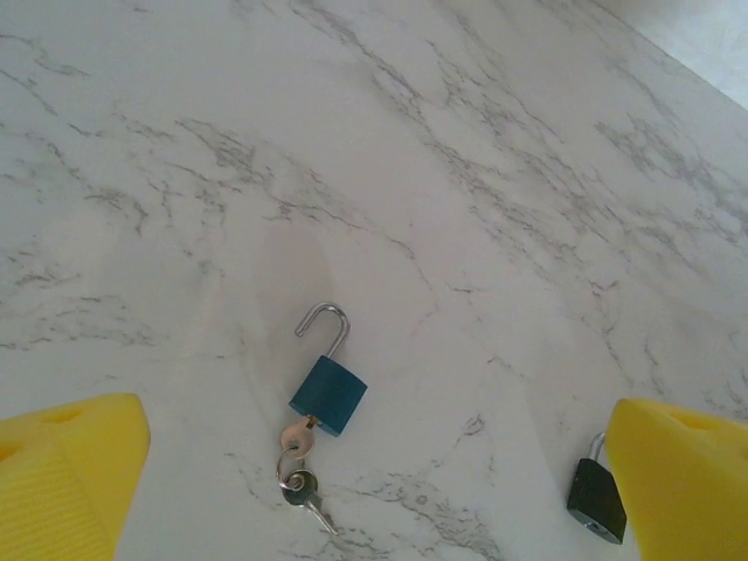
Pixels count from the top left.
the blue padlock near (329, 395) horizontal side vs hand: Left.
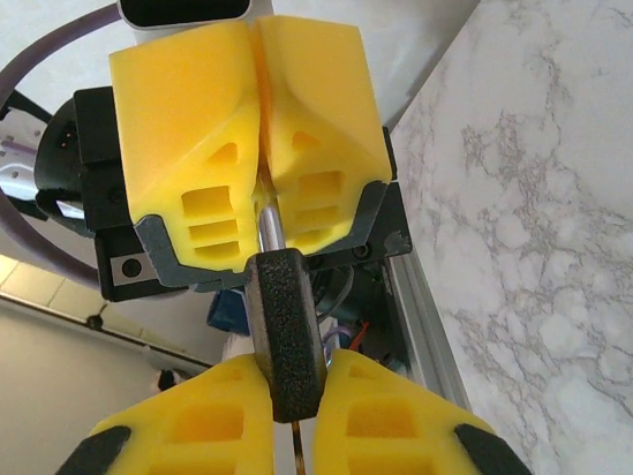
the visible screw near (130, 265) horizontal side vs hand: Left.
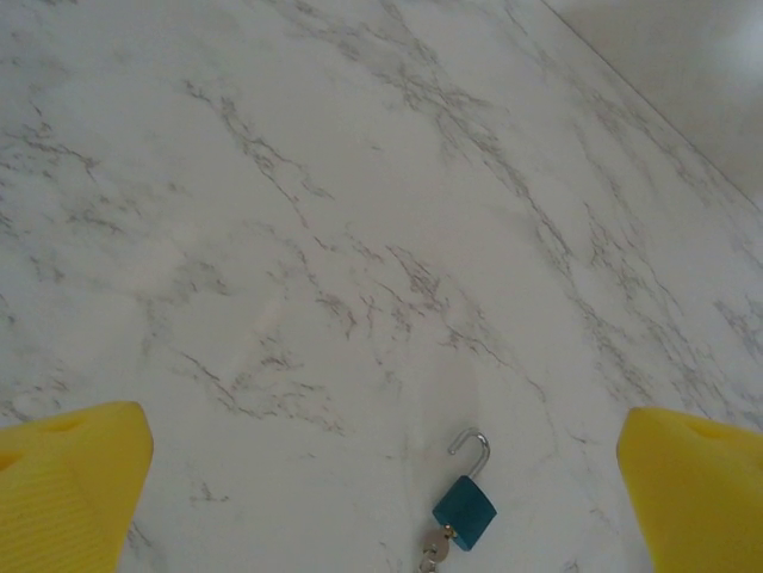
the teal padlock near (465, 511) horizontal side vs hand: Right.
